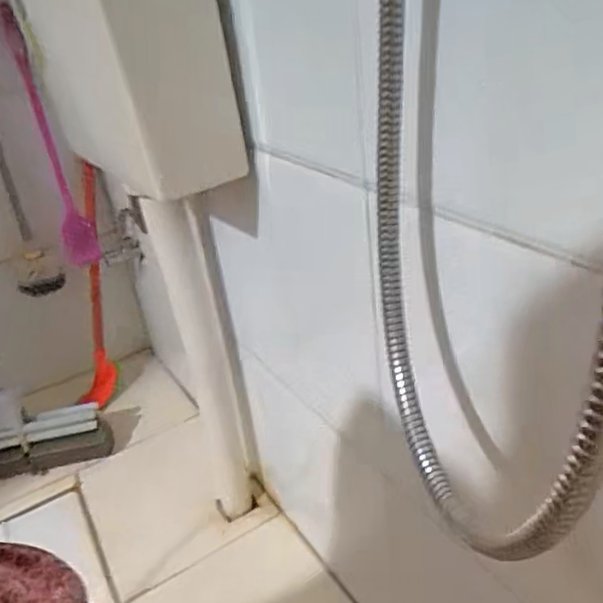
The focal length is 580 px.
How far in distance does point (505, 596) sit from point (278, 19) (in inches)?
27.24

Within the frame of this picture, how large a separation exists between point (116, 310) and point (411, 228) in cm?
94.8

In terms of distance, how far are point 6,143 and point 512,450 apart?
939mm

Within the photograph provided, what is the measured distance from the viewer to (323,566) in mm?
785

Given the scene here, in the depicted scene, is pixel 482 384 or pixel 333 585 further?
pixel 333 585

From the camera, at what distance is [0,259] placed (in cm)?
106.3

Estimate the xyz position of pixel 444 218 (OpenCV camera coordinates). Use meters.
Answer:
(0.089, -0.052, 0.352)

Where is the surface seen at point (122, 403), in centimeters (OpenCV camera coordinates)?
(-34.3, 19.4, 115.9)

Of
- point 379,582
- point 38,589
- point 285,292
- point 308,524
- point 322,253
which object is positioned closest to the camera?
point 38,589

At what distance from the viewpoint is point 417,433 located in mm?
327

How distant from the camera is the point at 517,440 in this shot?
36.4 cm

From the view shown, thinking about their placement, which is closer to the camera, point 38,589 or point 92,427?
point 38,589

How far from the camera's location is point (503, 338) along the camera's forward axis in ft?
1.146

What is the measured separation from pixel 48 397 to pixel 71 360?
0.082 metres

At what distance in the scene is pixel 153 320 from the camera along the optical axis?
121.6 centimetres

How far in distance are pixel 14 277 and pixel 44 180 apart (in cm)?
19.1

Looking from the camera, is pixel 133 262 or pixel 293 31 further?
pixel 133 262

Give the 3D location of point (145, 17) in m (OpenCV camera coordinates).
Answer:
(-0.162, -0.297, 0.599)

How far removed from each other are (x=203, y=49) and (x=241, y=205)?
155 millimetres

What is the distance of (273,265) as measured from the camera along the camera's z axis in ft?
1.944

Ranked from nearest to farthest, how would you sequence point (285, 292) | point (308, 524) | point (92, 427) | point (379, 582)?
point (285, 292) → point (379, 582) → point (308, 524) → point (92, 427)

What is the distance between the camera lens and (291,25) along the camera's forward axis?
0.625 m

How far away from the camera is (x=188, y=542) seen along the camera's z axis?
88.6 centimetres
